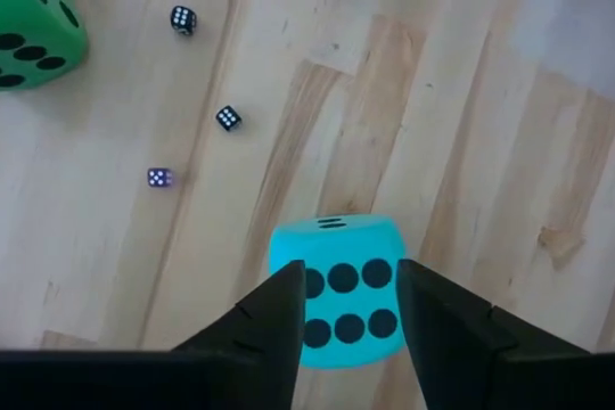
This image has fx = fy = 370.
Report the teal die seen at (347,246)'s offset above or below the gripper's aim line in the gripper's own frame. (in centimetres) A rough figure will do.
3 cm down
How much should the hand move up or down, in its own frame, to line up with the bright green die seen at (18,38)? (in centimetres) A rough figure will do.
7 cm up
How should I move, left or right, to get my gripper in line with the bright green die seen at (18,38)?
left
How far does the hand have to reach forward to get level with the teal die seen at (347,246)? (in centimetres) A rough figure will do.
9 cm
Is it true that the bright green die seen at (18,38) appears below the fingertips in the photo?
no
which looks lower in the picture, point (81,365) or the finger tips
point (81,365)
